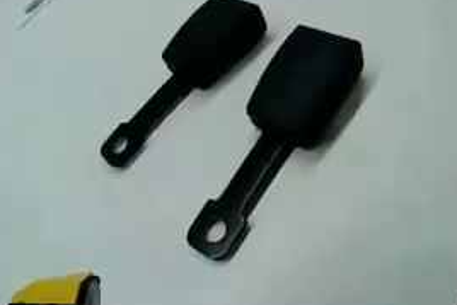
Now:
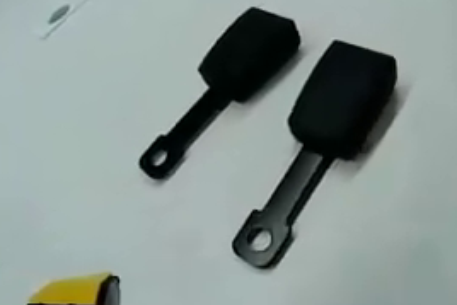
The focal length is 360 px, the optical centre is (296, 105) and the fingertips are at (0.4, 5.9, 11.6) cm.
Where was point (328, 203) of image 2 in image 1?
[287, 193]
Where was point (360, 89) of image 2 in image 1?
[323, 75]
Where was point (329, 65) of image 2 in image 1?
[292, 51]
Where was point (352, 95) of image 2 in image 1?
[315, 82]
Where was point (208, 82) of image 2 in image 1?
[172, 69]
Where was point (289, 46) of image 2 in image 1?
[254, 32]
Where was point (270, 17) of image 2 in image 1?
[235, 3]
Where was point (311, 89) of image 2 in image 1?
[272, 75]
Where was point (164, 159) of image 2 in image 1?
[125, 146]
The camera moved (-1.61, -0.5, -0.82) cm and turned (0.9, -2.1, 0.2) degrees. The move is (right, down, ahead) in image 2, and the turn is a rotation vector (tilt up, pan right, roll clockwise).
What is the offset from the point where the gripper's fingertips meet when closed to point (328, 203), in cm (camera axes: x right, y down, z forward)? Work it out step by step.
In image 1: (287, 193)
Lens distortion: small
Without the rotation = (287, 193) rotated by (-0.9, 2.1, -0.2) degrees = (301, 199)
Disparity in x = 301 − 328 = -27 px
Pixels from centre = 301 − 296 = 5 px
Depth = (focal length × move right − pixels from centre × move ahead) ÷ disparity = (360 × (-1.61) − 5 × (-0.82)) ÷ (-27) = (-579.6 − (-4.1)) ÷ (-27) = -575.5 ÷ (-27) = 21.3 cm
Right of the camera ≈ 1.9 cm
Down from the camera ≈ 6.0 cm
Offset = (right, down, depth) − fingertips = (1.9, 6.0, 21.3) − (0.4, 5.9, 11.6) = (1.5, 0.1, 9.7) cm
Would closing now pinch that exact spot? no
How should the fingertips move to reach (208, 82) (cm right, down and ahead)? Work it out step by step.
In image 1: (172, 69)
Lens distortion: too large to triangulate
Depth by eye ≈ 26.3 cm
Right of the camera = (x − centre x) × depth ÷ focal length = (208 − 296) × 26.3 ÷ 360 = -6.4 cm
Down from the camera = (y − centre y) × depth ÷ focal length = (82 − 105) × 26.3 ÷ 360 = -1.7 cm
Offset = (right, down, depth) − fingertips = (-6.4, -1.7, 26.3) − (0.4, 5.9, 11.6) = (-6.8, -7.6, 14.7) cm
Would closing now pinch that exact spot? no
